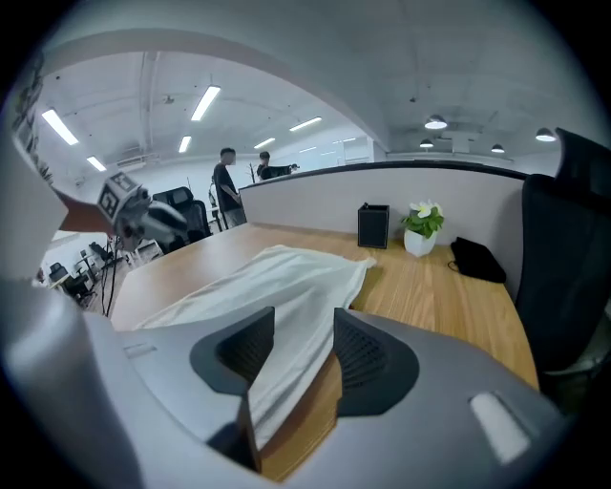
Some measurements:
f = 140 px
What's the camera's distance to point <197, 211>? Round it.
About 1.09 m
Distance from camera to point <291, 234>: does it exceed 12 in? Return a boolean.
True
